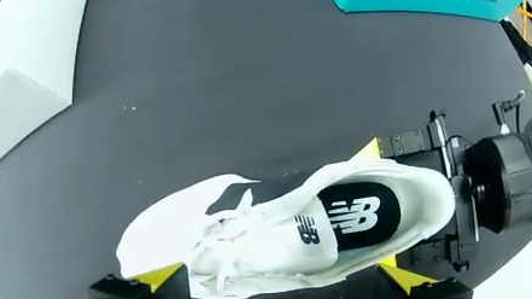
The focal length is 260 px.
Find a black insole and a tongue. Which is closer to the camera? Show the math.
Black insole: at (362, 209), depth ≈ 21.3 cm
Tongue: at (300, 244), depth ≈ 16.4 cm
Comparison: 16.4 < 21.3
Answer: tongue
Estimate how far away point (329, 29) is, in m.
0.28
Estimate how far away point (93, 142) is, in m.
0.26
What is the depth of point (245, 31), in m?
0.28
